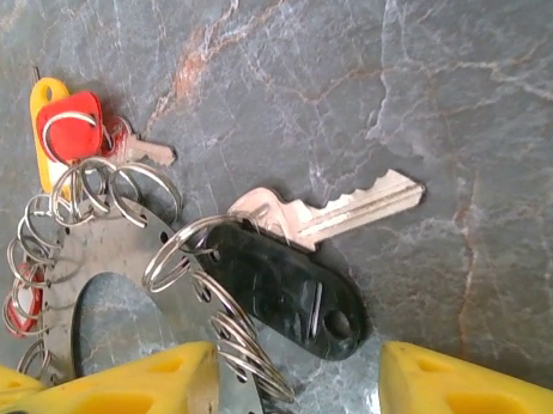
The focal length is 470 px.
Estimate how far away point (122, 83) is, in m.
0.153
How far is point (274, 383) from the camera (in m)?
0.116
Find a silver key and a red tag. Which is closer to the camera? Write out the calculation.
Silver key: at (305, 224), depth ≈ 10.6 cm
Red tag: at (68, 125), depth ≈ 16.4 cm
Depths: 10.6 < 16.4
Closer: silver key
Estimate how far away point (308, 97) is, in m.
0.103
